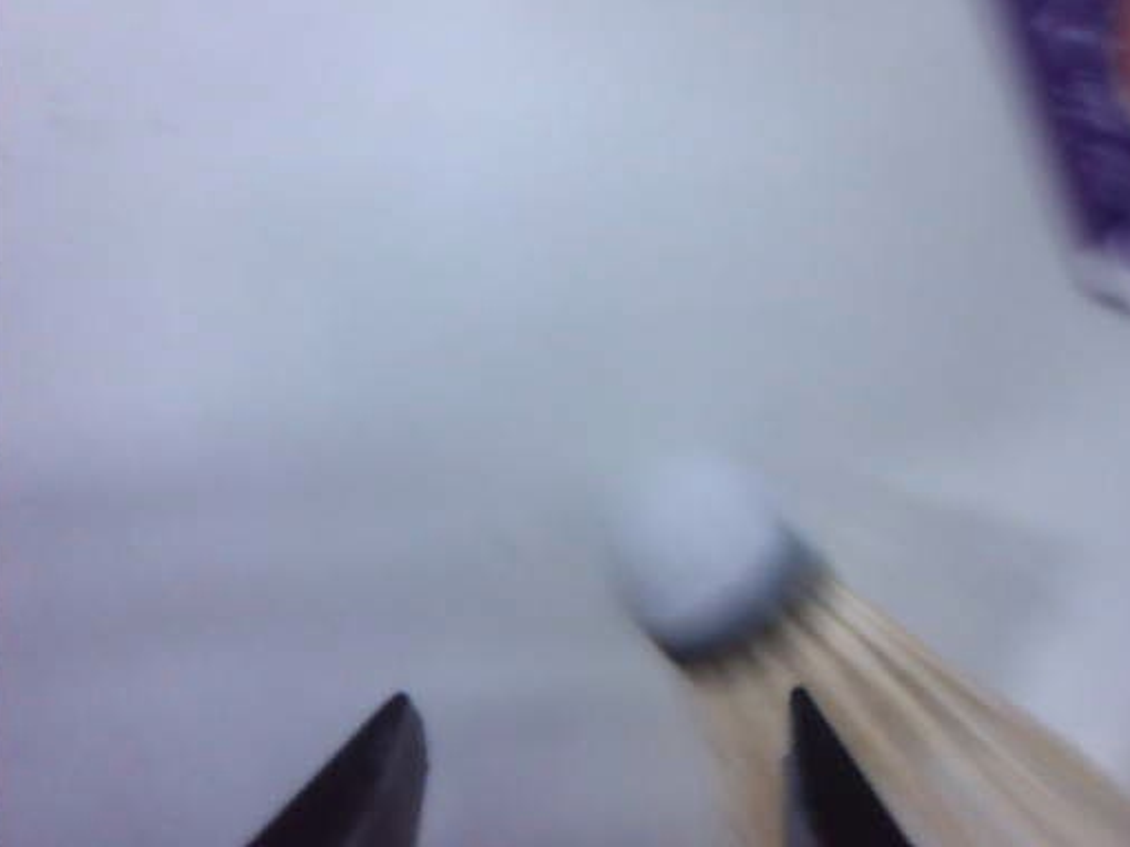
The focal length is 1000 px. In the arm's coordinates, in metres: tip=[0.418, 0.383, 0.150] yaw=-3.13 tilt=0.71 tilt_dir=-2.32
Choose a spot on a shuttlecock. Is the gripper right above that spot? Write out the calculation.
Shuttlecock: at (750, 613)
Going straight down, the gripper lands at: (449, 547)
Error right in the image ≈ 0.048 m
Error up in the image ≈ -0.017 m
Image right, in the arm's axes = (cos(yaw), sin(yaw)) = (cos(-3.13), sin(-3.13)) = (-1.000, -0.012)
Image up, in the arm's axes = (-sin(yaw), cos(yaw)) = (0.012, -1.000)
Move = error right × image right + error up × image up = 0.048 × (-1.000, -0.012) + (-0.017) × (0.012, -1.000) = (-0.048, 0.016) m
New position = tip + move = (0.418, 0.383) + (-0.048, 0.016) = (0.370, 0.399) m
Distance to move = √((-0.048)² + 0.016²) = 0.051 m
Lined up (within 0.02 m)? 0.051 ≥ 0.02, so no
